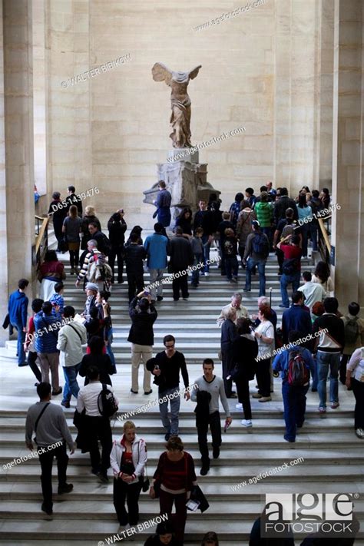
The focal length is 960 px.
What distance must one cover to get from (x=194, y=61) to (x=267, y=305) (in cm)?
1629

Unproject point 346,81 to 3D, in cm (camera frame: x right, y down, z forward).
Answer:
(329, -384, 1917)

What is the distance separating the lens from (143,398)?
15.6 metres

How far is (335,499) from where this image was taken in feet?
42.6

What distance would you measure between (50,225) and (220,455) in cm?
1573

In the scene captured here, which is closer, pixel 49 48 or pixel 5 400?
pixel 5 400

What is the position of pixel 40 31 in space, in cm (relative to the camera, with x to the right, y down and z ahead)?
(-408, -697, 2762)

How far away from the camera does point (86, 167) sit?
97.1 feet

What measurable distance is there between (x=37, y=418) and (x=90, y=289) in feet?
12.8

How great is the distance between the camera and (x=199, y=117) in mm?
30094

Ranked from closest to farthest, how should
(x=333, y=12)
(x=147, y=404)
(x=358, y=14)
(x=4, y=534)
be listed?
1. (x=4, y=534)
2. (x=147, y=404)
3. (x=358, y=14)
4. (x=333, y=12)

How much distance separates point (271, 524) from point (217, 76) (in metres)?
21.8

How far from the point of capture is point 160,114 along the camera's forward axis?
3023 centimetres

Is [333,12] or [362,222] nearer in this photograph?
[362,222]

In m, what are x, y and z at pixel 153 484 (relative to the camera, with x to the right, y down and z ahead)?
(-0.33, 2.52, 11.46)

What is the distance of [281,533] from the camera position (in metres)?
9.87

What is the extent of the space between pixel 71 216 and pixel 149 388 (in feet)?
21.0

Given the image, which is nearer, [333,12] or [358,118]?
[358,118]

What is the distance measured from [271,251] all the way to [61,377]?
25.2ft

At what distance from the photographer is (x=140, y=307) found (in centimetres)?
1541

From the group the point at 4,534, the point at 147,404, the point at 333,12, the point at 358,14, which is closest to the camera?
the point at 4,534

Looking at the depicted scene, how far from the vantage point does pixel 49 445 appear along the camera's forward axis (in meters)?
12.6

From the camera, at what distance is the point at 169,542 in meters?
9.67
